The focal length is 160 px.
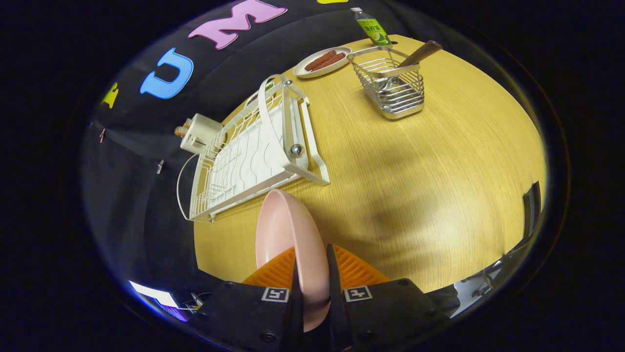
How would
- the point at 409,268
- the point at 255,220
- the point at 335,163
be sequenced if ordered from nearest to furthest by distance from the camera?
1. the point at 409,268
2. the point at 335,163
3. the point at 255,220

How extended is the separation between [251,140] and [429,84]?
44.5 cm

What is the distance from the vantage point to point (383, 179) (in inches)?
7.37

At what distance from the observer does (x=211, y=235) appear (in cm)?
40.2

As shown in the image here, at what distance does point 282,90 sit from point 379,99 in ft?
0.569

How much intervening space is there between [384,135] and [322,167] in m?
0.108

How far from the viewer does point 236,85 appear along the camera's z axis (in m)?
0.549

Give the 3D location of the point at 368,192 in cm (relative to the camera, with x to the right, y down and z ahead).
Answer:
(6.6, 1.4, 19.2)

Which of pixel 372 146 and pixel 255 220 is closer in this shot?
pixel 372 146

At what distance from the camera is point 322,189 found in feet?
0.760

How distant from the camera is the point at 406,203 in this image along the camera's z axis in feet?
0.534

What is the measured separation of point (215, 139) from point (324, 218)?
0.438 meters

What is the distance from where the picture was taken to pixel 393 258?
149mm

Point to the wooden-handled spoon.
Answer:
(415,56)

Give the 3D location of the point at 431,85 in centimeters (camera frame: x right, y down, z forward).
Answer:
(21.3, -20.6, 18.1)

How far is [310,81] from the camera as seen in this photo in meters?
0.364

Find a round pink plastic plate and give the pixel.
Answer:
(293, 239)

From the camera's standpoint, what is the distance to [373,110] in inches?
8.96

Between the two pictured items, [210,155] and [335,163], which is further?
[210,155]
